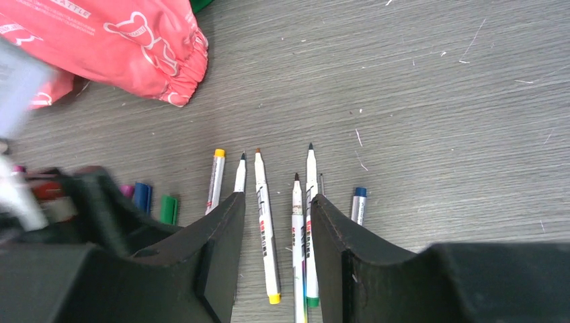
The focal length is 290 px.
the lime-green cap at (311, 301) lateral position vs fingertips: right 0.027 metres
jaw tip to the yellow cap at (273, 297) distance: 0.125 metres
sideways alignment to the blue cap at (361, 191): right 0.068 metres
